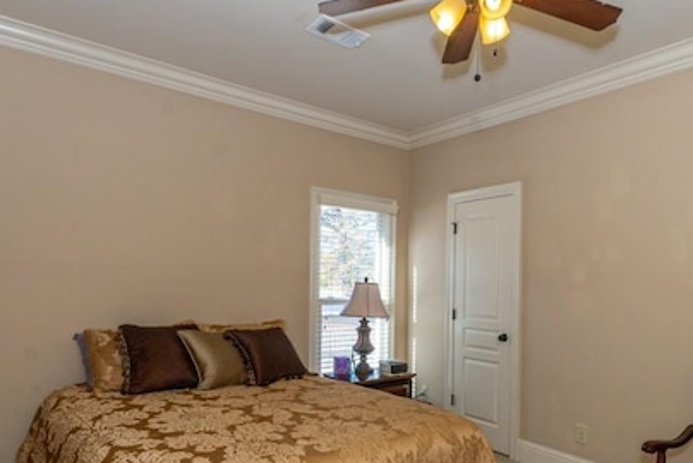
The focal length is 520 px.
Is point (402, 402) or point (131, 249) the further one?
point (131, 249)

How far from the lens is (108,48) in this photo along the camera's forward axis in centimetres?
360

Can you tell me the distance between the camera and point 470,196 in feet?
14.3

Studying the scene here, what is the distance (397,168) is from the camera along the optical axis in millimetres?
5023

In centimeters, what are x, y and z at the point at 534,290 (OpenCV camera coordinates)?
(141, 44, 374)

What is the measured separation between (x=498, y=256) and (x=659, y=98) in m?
1.59

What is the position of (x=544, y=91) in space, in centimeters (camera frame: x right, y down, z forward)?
(144, -101, 374)

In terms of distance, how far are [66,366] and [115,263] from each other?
0.68 m

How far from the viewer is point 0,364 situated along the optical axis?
3227 millimetres

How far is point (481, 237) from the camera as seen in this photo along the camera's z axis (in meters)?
4.24

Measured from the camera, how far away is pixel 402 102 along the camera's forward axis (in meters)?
4.19

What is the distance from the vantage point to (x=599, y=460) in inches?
125

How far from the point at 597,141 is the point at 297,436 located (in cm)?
271

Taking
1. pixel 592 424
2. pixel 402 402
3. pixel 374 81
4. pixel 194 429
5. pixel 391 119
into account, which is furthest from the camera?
pixel 391 119

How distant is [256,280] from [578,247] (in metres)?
2.40

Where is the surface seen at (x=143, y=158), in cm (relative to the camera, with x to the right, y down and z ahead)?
(-131, -47, 377)

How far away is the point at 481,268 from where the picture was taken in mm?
4204

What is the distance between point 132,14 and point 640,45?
2.86 meters

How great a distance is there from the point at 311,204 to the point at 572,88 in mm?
2189

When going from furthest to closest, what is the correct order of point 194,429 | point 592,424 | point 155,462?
point 592,424 > point 194,429 > point 155,462

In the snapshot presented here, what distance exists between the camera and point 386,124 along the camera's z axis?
4773 millimetres

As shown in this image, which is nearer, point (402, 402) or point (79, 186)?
point (402, 402)
